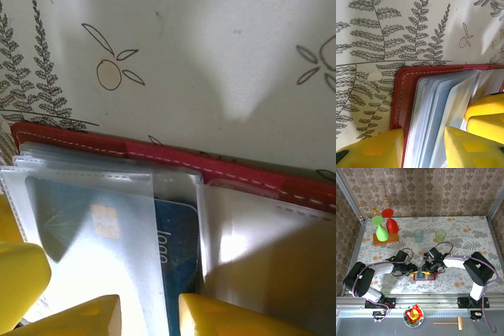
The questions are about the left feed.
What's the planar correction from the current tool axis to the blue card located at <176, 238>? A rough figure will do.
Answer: right: 6 mm, up: 25 mm
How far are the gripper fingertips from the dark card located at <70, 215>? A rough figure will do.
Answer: approx. 39 mm
